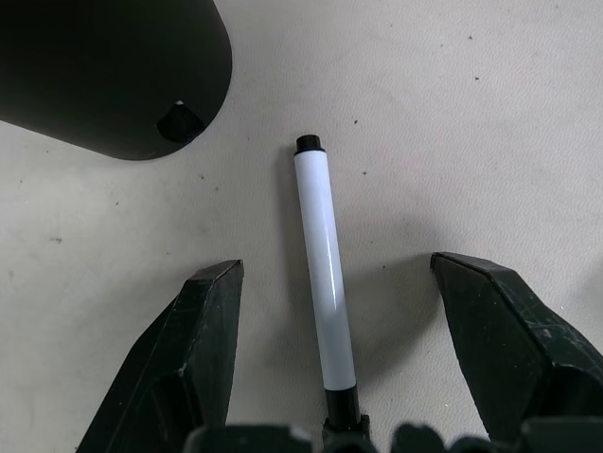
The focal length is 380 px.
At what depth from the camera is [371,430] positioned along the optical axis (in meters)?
0.103

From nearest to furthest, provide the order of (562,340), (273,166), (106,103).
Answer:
(562,340) → (106,103) → (273,166)

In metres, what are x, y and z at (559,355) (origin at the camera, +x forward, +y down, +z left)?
(0.060, 0.021, -0.042)

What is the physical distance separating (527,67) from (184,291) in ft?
0.390

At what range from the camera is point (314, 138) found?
11.2cm

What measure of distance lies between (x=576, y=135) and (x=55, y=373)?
18.0cm

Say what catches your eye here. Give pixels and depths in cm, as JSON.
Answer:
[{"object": "black-capped marker", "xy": [322, 284], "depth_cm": 10.2}]

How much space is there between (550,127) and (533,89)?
1.3 cm

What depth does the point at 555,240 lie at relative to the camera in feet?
0.353

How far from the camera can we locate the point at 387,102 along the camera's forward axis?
4.63 inches

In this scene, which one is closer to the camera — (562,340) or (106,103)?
(562,340)

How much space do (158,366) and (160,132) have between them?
7.4 centimetres

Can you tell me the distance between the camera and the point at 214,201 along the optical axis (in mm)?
120

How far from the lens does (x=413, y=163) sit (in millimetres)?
114

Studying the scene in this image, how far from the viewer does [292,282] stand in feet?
0.365

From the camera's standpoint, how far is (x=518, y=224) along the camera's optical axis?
0.109 m

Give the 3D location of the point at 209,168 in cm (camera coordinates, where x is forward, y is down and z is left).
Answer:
(12.2, -1.9, 3.0)

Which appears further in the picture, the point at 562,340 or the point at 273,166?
the point at 273,166
